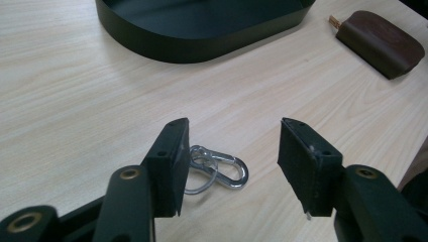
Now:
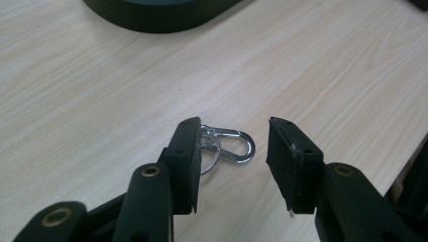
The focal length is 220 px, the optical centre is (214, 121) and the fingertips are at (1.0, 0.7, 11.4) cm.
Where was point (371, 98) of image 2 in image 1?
[352, 143]
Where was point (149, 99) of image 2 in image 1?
[151, 117]
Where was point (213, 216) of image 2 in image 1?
[202, 240]
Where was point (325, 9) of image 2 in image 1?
[311, 65]
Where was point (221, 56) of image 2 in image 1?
[221, 90]
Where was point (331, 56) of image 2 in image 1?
[317, 103]
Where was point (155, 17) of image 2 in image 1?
[168, 47]
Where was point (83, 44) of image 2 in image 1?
[95, 61]
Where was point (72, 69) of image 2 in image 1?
[80, 80]
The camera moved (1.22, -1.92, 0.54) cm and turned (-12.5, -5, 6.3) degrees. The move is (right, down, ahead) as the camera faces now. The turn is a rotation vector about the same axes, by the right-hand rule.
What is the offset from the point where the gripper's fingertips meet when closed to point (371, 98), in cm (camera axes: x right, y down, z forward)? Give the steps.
In image 1: (352, 143)
Lens distortion: small
Corrected for the turn = (352, 143) rotated by (12.5, 5, -6.3) degrees = (381, 77)
Parallax in y = 77 − 98 = -21 px
Pixels from centre = 77 − 121 = -44 px
Depth = (focal length × move down − pixels from centre × move ahead) / parallax = (220 × (-1.92) − (-44) × 0.54) / (-21) = (-422.4 − (-23.76)) / (-21) = -398.64 / (-21) = 19.0 cm
Right of the camera ≈ 13.8 cm
Down from the camera ≈ -2.0 cm
Offset = (right, down, depth) − fingertips = (13.8, -2.0, 19.0) − (1.0, 0.7, 11.4) = (12.8, -2.7, 7.6) cm
Between the fingers? no
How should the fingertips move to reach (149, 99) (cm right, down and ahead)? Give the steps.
In image 1: (151, 117)
Lens distortion: small
Corrected for the turn = (151, 117) rotated by (12.5, 5, -6.3) degrees = (167, 75)
Parallax in y = 75 − 99 = -24 px
Pixels from centre = 75 − 121 = -46 px
Depth = (focal length × move down − pixels from centre × move ahead) / parallax = (220 × (-1.92) − (-46) × 0.54) / (-24) = (-422.4 − (-24.84)) / (-24) = -397.56 / (-24) = 16.6 cm
Right of the camera = (x − centre x) × depth / focal length = (149 − 214) × 16.6 / 220 = -4.9 cm
Down from the camera = (y − centre y) × depth / focal length = (99 − 121) × 16.6 / 220 = -1.7 cm
Offset = (right, down, depth) − fingertips = (-4.9, -1.7, 16.6) − (1.0, 0.7, 11.4) = (-5.9, -2.4, 5.2) cm
Between the fingers? no
